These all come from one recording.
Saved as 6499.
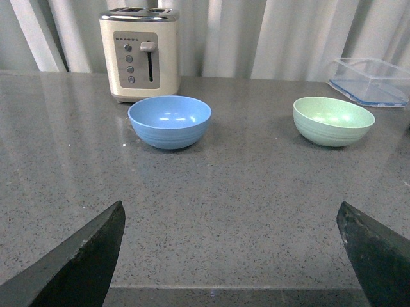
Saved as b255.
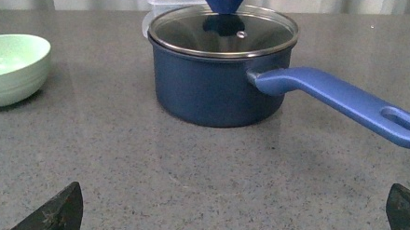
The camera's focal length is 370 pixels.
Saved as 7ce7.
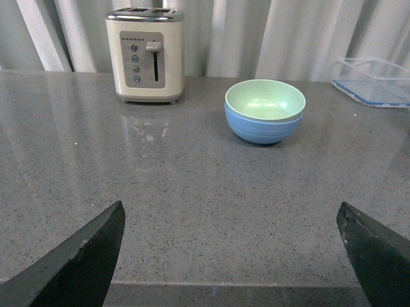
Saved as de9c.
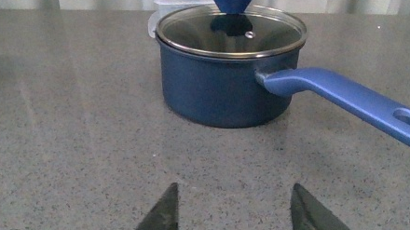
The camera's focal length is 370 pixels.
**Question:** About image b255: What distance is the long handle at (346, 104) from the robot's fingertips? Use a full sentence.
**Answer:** The separation between the fingertips and the long handle at (346, 104) measures 18.9cm.

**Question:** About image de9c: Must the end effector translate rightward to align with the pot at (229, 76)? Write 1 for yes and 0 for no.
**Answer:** 1

